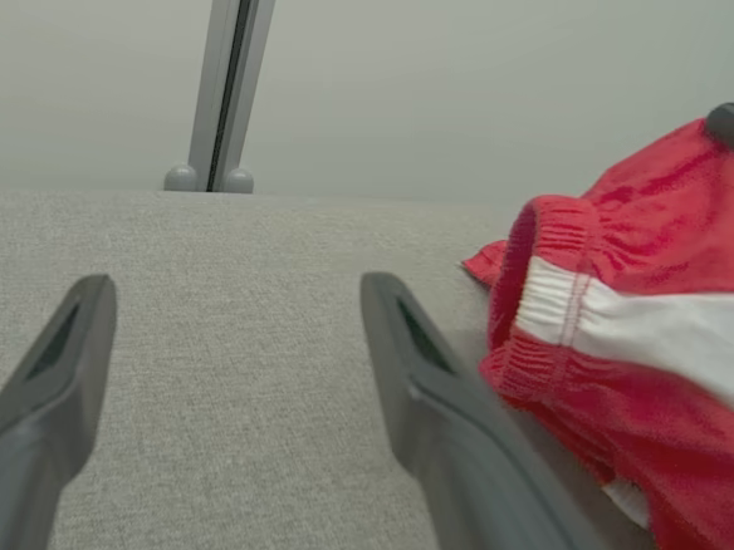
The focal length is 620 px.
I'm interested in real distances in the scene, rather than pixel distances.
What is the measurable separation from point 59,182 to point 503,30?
56.8cm

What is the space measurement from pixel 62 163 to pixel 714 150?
62.0 cm

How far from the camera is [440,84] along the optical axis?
795 millimetres

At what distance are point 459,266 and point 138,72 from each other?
42.8 cm

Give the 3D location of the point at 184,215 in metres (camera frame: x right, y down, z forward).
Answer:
(-0.114, -0.037, 0.371)

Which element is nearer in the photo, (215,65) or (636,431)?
(636,431)

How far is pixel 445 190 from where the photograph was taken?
0.900 meters

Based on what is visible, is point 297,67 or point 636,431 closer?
point 636,431

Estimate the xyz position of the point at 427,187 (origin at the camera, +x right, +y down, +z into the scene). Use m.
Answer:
(0.081, -0.122, 0.877)

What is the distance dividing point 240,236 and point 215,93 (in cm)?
37.7

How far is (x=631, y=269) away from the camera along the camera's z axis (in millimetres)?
203

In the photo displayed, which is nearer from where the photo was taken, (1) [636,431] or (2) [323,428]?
(1) [636,431]

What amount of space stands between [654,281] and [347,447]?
4.67 inches

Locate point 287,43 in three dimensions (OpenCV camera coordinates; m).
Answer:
(-0.089, -0.261, 0.678)

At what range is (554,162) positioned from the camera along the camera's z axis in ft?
3.143

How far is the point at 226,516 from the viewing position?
0.198 meters

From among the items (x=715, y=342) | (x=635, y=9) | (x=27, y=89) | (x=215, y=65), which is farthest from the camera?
(x=635, y=9)

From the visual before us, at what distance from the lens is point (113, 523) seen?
0.597ft

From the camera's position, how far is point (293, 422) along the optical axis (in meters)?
0.241

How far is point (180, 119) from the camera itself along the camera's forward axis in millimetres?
673

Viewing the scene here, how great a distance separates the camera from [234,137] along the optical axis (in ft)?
2.352

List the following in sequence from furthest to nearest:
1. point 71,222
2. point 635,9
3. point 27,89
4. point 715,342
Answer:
point 635,9
point 27,89
point 71,222
point 715,342

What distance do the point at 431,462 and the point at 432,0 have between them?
731 mm
